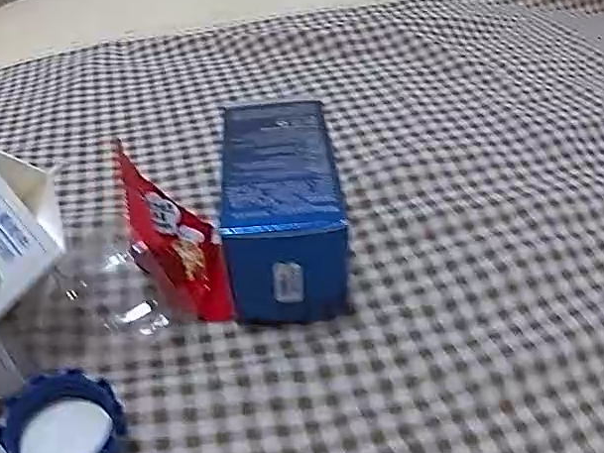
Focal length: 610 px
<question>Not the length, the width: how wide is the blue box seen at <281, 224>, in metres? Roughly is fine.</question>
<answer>I'd put it at 0.06m.</answer>
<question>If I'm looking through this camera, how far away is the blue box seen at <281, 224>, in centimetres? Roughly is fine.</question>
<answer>Maybe 27cm.</answer>
